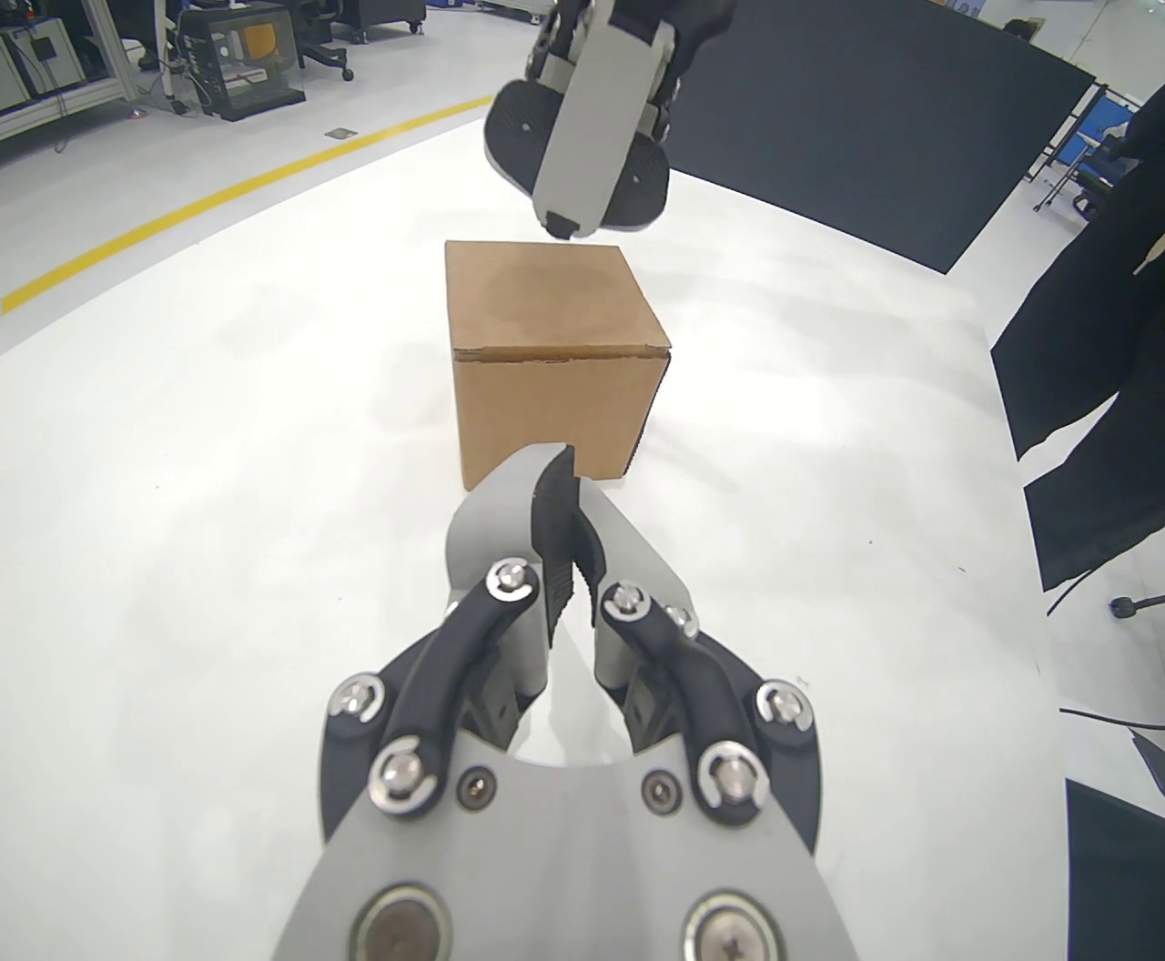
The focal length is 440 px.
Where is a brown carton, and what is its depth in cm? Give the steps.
Position in the image: (560, 345)
Edge pixels: (453, 365), (669, 349)
Span in pixels = sqrt((669 - 453)^2 + (365 - 349)^2) = 217 px
True span: about 8.1 cm
Distance = focal length * true span / span in pixels = 440 * 8.1 / 217 = 16.4 cm
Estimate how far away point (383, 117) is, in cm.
213.0
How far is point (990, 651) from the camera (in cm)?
19.9
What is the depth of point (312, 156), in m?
1.771
